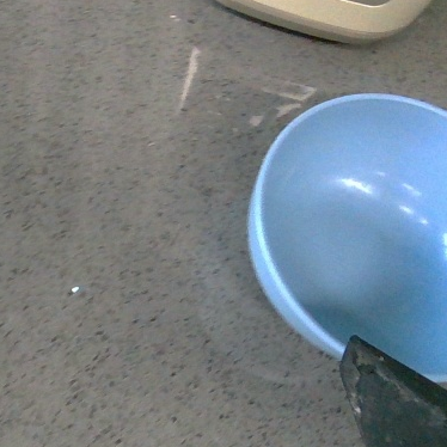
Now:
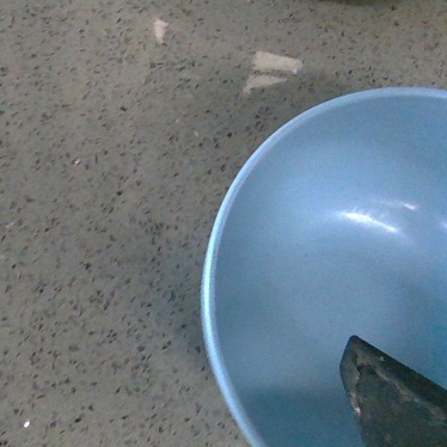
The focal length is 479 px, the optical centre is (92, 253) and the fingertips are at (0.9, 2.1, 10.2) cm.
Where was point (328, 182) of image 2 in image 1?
[328, 158]
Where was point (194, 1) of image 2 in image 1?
[233, 40]
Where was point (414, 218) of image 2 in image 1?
[385, 182]
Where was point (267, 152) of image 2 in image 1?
[288, 135]
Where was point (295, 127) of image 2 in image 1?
[308, 116]
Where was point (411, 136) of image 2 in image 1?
[386, 127]
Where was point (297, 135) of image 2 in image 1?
[308, 123]
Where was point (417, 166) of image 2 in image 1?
[389, 147]
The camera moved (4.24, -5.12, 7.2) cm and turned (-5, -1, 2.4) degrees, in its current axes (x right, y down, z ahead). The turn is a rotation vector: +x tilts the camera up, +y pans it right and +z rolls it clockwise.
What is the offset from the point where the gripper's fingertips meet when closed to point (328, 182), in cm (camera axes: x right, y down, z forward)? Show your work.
In image 1: (328, 158)
Lens distortion: small
Without the rotation = (328, 158) rotated by (5, 1, -2.4) degrees = (339, 102)
Parallax in y = 102 - 182 = -80 px
Pixels from centre = 102 - 253 = -151 px
Depth = (focal length * move down - pixels from centre * move ahead) / parallax = (479 * (-5.12) - (-151) * 7.2) / (-80) = (-2452.48 - (-1087.2)) / (-80) = -1365.28 / (-80) = 17.1 cm
Right of the camera = (x - centre x) * depth / focal length = (328 - 92) * 17.1 / 479 = 8.4 cm
Down from the camera = (y - centre y) * depth / focal length = (182 - 253) * 17.1 / 479 = -2.5 cm
From the fingertips = (right, down, depth) - fingertips = (8.4, -2.5, 17.1) - (0.9, 2.1, 10.2) = (7.5, -4.6, 6.9) cm
Between the fingers? no
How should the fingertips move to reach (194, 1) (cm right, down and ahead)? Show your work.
In image 1: (233, 40)
Lens distortion: small
Without the rotation = (233, 40) rotated by (5, 1, -2.4) degrees = (238, -20)
Parallax in x = 238 - 194 = 44 px
Pixels from centre = 238 - 92 = 146 px
Depth = (focal length * move right - pixels from centre * move ahead) / parallax = (479 * 4.24 - 146 * 7.2) / 44 = (2030.96 - 1051.2) / 44 = 979.76 / 44 = 22.3 cm
Right of the camera = (x - centre x) * depth / focal length = (194 - 92) * 22.3 / 479 = 4.7 cm
Down from the camera = (y - centre y) * depth / focal length = (1 - 253) * 22.3 / 479 = -11.7 cm
From the fingertips = (right, down, depth) - fingertips = (4.7, -11.7, 22.3) - (0.9, 2.1, 10.2) = (3.8, -13.8, 12.1) cm
Between the fingers? no
